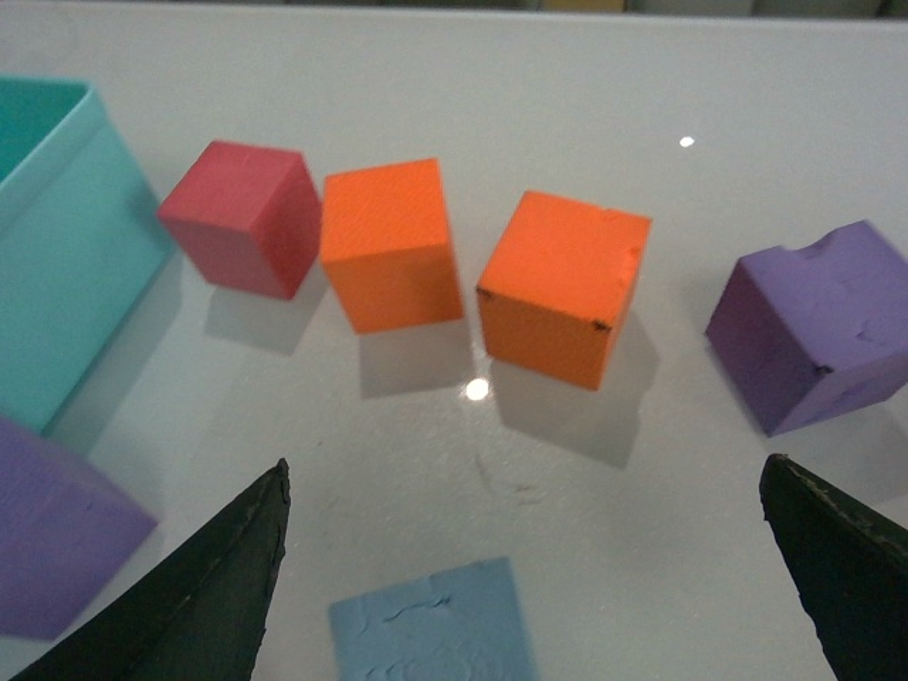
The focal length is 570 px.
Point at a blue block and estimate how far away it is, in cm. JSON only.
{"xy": [433, 622], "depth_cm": 17.5}
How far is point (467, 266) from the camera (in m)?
0.336
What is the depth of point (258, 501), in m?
0.087
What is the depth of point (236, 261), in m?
0.316
